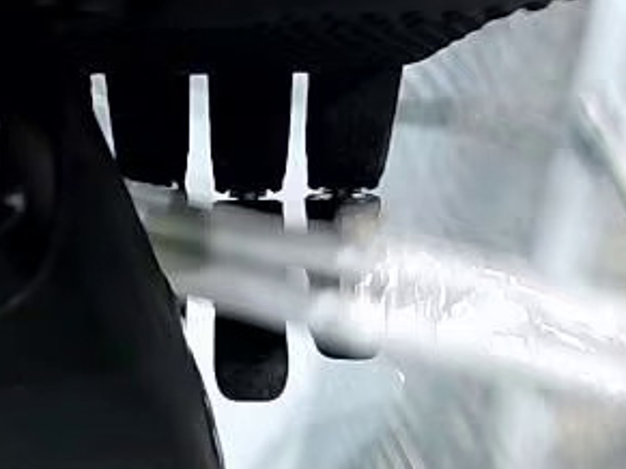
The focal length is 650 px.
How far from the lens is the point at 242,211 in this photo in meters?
0.103

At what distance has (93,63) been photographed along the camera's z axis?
0.221ft

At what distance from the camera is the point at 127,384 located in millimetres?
67

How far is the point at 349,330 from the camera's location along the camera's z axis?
110 millimetres

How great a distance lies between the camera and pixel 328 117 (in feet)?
0.357

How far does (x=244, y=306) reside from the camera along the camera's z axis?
10.5cm

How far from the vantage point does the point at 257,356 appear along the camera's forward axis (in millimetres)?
124

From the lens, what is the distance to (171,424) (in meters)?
0.074

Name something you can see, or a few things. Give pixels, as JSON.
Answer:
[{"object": "thin metal handle", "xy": [482, 306]}]

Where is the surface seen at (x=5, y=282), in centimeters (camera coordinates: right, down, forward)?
(-2.7, 0.4, 5.3)

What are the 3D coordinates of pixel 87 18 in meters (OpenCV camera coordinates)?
(-0.020, -0.019, 0.057)
